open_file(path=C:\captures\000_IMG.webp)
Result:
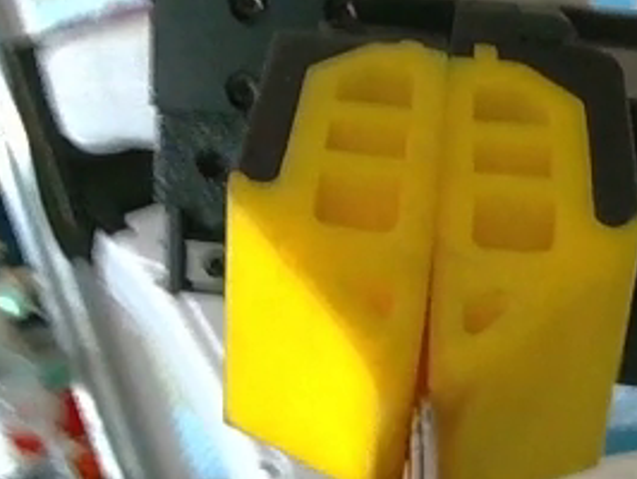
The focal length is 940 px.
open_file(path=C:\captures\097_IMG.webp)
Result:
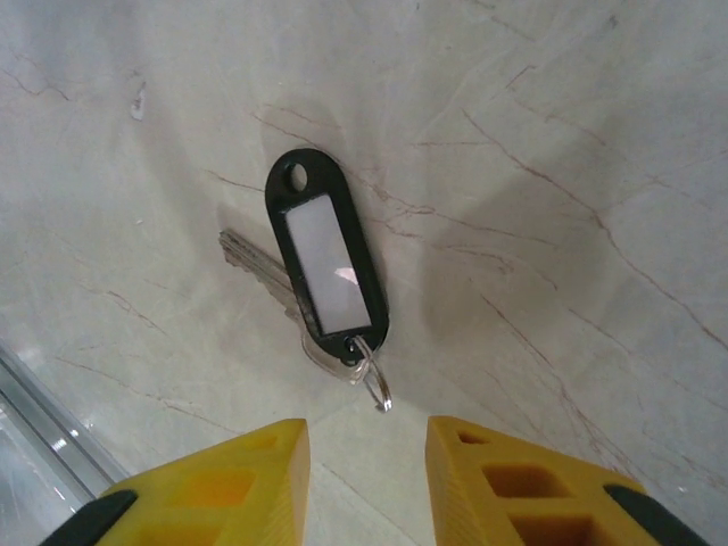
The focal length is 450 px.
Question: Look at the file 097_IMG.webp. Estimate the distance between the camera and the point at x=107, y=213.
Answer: Depth: 0.148 metres.

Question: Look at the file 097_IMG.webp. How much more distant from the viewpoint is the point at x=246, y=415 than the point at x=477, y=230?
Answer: Roughly 0.055 metres farther from the camera.

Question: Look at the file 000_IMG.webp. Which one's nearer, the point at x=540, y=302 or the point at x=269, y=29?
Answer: Pretty sure it's the point at x=540, y=302.

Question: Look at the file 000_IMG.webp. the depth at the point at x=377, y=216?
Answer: About 0.116 metres from the camera.

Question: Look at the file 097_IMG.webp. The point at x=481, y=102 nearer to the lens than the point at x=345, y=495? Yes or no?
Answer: yes

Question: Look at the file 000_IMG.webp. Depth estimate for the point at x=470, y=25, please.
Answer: I'd say 0.146 metres.

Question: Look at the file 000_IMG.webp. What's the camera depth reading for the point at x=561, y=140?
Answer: The camera is 0.123 metres from the point at x=561, y=140.

